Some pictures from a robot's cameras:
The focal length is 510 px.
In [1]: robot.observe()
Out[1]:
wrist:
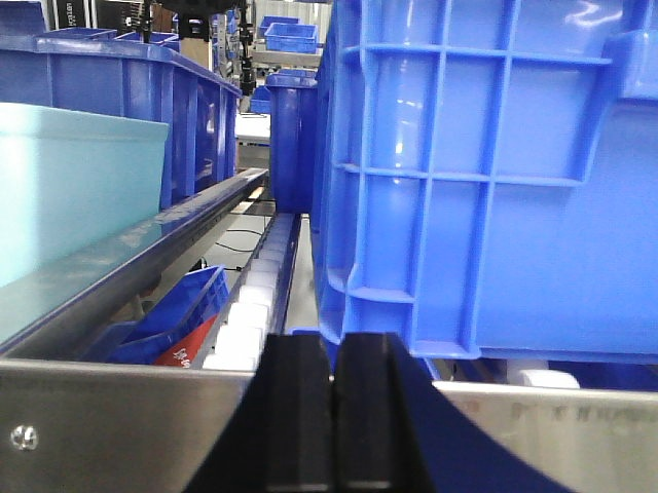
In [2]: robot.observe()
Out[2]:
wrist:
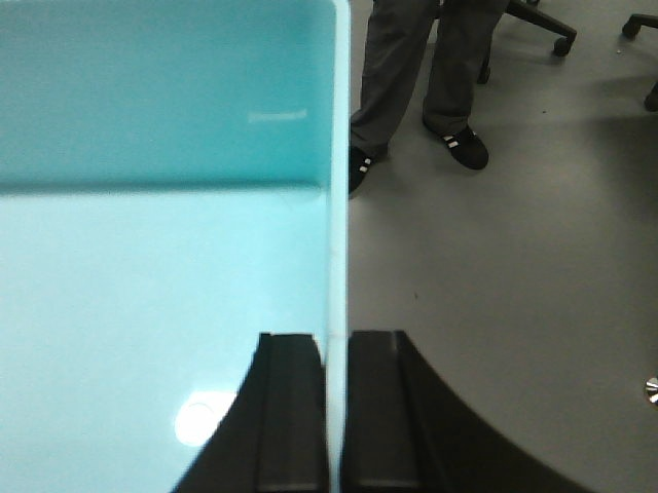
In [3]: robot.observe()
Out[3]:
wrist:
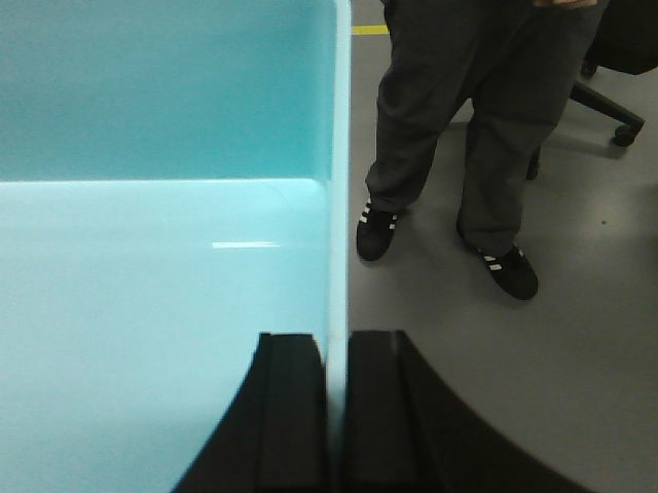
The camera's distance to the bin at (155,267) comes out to 21.6 centimetres.
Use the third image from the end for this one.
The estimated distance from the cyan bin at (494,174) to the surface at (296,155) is 42.5 centimetres.
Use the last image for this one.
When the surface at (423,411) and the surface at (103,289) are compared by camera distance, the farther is the surface at (103,289).
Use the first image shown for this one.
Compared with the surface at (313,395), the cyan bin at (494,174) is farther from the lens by 14.0 centimetres.
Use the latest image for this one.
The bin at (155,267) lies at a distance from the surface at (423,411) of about 15.8 centimetres.
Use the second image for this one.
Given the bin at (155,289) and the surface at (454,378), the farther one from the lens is the surface at (454,378).
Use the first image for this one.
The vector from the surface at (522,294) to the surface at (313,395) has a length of 19.4 centimetres.
